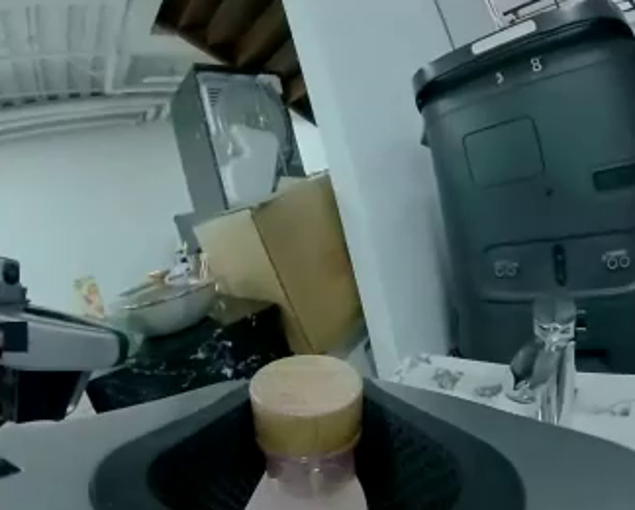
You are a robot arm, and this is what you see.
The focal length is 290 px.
Q1. As seen in the photo, which lies farther from the camera: the cap near (306,408) or the faucet near (553,359)?
Options: the cap | the faucet
A1. the faucet

Q2. Looking at this photo, what's the depth of the surface at (157,373)?
Options: 25 cm | 60 cm | 16 cm | 39 cm
A2. 60 cm

Q3. Not the pixel distance, the real one: how far is the faucet near (553,359) from the cap near (306,408)?
Options: 29 cm | 47 cm
A3. 29 cm

